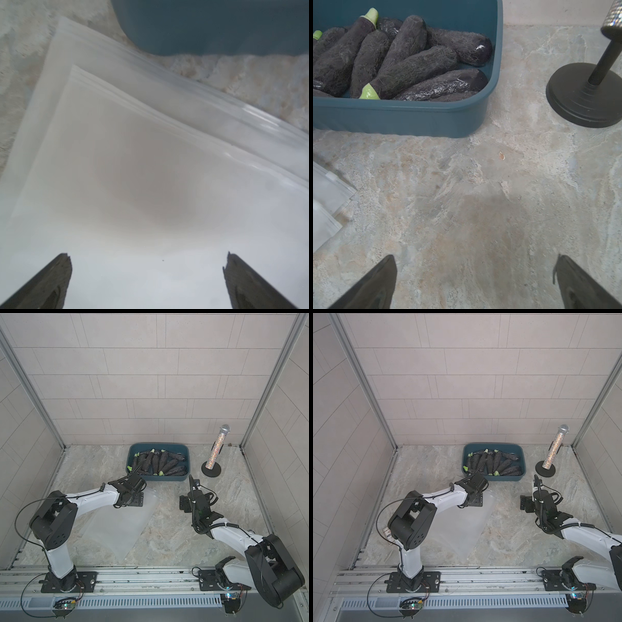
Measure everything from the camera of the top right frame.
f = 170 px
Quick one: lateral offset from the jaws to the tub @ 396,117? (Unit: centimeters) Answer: 8.5cm left
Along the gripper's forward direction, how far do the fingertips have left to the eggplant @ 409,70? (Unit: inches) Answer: 7.7in
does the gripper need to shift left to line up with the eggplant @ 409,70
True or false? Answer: true
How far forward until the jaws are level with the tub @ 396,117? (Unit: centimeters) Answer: 12.2cm
